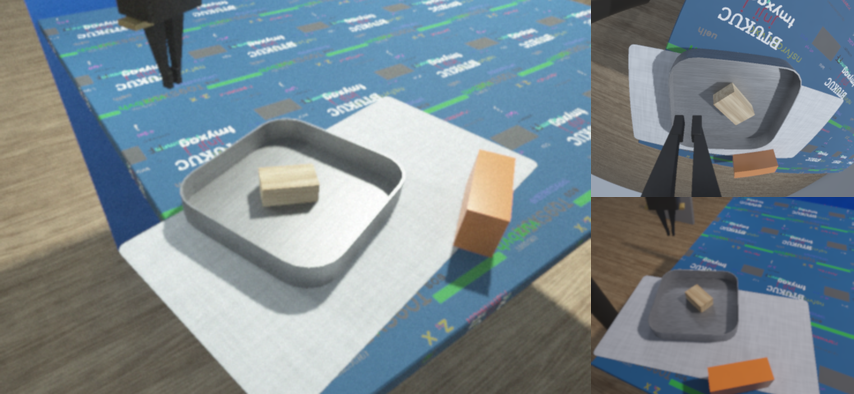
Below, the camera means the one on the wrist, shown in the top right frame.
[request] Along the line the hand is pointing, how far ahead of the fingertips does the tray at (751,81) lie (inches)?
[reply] 6.0 inches
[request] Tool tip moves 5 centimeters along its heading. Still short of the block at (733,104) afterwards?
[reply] Yes
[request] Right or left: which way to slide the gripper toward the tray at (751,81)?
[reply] Right
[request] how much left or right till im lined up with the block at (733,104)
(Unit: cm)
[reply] 6.3 centimeters right
